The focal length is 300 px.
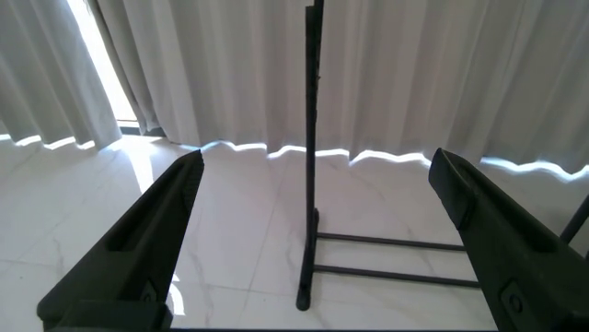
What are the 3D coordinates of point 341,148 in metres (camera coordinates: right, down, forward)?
(0.252, -0.104, 1.581)

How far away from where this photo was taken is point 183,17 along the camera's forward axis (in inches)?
52.23

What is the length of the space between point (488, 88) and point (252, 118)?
1.101m

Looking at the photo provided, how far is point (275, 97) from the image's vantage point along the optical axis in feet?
4.874

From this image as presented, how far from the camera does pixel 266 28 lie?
131.8 centimetres

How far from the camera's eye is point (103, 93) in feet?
5.067

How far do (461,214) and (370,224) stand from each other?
0.994 metres

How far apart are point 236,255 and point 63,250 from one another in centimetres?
62.1

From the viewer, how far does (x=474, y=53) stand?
1231 millimetres

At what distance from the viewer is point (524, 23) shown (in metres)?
1.140

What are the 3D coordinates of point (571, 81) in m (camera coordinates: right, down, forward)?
(1.181, -0.367, 1.271)

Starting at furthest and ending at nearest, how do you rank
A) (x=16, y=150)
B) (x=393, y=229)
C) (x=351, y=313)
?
(x=16, y=150) > (x=393, y=229) > (x=351, y=313)

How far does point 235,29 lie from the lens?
1342 mm

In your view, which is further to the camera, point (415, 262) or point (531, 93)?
point (531, 93)

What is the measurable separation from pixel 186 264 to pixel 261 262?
25.5 centimetres

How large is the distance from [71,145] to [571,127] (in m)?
2.548

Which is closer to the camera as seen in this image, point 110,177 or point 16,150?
point 110,177

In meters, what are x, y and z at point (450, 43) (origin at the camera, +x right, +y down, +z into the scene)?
(0.653, -0.518, 1.243)

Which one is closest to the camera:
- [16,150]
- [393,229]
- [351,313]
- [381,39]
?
[351,313]

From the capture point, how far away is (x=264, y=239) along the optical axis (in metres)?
1.097

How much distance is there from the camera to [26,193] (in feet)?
4.326

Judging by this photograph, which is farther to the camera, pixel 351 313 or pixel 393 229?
pixel 393 229

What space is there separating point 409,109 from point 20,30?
72.78 inches
